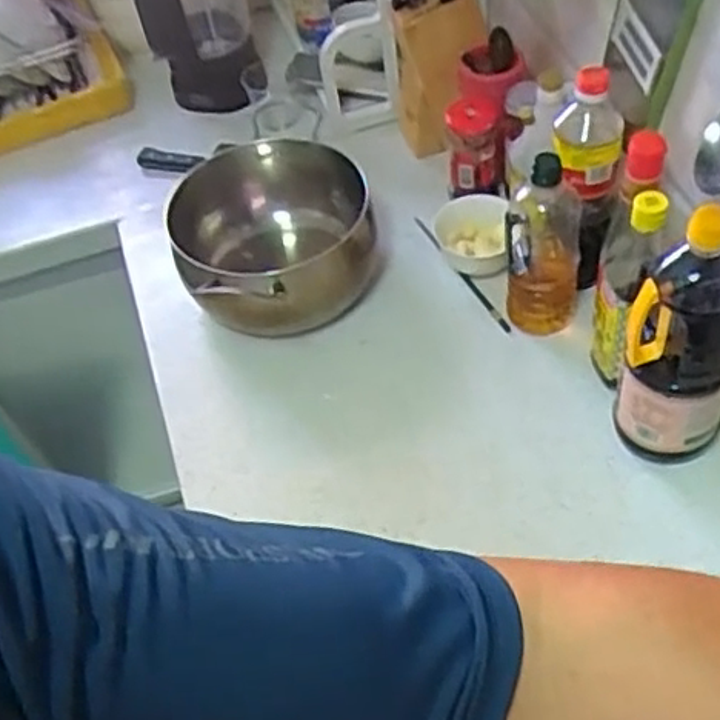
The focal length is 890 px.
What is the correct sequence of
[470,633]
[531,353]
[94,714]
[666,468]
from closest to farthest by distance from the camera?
[94,714]
[470,633]
[666,468]
[531,353]

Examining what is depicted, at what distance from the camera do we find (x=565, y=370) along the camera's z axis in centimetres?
99.9

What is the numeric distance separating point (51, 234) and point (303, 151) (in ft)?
1.26

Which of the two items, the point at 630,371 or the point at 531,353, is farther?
the point at 531,353

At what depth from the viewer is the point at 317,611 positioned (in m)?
0.26

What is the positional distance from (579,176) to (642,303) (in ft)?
0.75

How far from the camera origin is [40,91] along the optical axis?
144.4 centimetres

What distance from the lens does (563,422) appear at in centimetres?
94.4

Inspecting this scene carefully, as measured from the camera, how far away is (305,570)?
26.8 cm

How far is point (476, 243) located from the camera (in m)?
1.16

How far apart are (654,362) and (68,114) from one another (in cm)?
101.9

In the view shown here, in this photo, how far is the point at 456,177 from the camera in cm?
120.3

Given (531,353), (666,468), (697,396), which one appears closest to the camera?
(697,396)

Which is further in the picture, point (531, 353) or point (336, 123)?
point (336, 123)

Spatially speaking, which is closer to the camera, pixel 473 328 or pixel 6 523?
pixel 6 523

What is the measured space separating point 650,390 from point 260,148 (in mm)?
610

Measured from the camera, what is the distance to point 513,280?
1.05 meters

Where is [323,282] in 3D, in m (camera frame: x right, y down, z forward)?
(-0.041, -0.089, 1.073)

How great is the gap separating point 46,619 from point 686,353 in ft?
2.33

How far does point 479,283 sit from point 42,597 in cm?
100.4

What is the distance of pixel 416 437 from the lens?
992 mm

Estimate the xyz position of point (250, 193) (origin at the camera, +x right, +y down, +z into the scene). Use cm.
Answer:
(-14.0, -21.2, 119.6)

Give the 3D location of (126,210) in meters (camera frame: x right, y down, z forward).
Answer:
(-0.333, -0.212, 1.346)
